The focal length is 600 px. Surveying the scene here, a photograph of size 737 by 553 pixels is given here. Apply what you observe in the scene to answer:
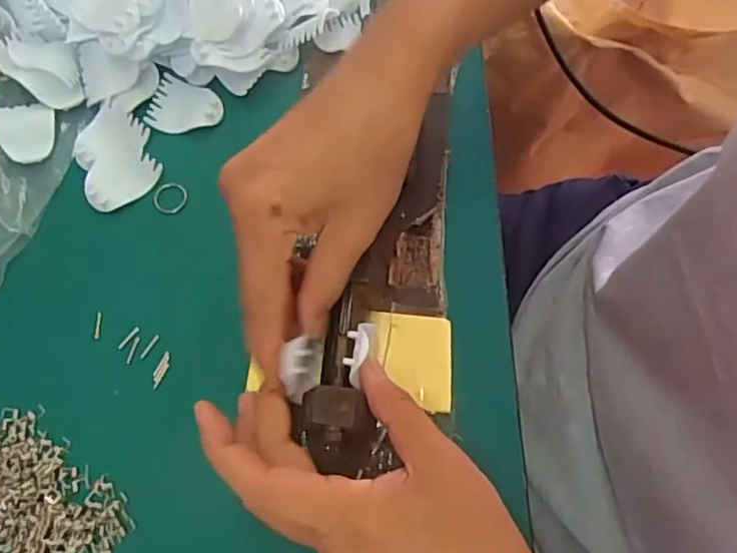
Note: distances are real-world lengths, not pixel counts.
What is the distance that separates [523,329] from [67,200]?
342 mm

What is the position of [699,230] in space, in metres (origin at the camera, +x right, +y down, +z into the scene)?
(0.134, -0.019, 0.257)

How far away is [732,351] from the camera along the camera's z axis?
0.25 metres

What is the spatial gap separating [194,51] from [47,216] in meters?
0.14

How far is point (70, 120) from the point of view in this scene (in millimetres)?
386

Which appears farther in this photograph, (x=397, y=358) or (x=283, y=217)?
(x=397, y=358)

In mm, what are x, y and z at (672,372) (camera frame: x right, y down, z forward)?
(141, 44, 293)

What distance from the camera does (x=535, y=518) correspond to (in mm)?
428

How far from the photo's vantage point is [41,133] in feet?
1.23

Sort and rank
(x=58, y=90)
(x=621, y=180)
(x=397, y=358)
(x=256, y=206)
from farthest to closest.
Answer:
(x=621, y=180) → (x=58, y=90) → (x=397, y=358) → (x=256, y=206)

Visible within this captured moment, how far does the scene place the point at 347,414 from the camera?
0.895ft

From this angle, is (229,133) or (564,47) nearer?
(229,133)

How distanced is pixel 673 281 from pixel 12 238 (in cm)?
36.4

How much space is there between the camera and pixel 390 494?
25.0cm

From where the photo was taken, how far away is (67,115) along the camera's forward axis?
0.39 meters

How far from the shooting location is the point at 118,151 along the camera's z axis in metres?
0.37

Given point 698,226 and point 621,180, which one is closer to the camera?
point 698,226

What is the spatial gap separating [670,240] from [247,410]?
21.3 centimetres

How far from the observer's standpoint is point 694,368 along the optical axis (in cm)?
27.4

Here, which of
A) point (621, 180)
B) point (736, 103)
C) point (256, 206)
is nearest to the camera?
point (256, 206)

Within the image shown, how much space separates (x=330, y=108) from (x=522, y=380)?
287 millimetres

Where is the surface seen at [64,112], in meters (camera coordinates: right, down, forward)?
(-0.200, -0.108, 0.384)

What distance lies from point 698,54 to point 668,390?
40.8 centimetres
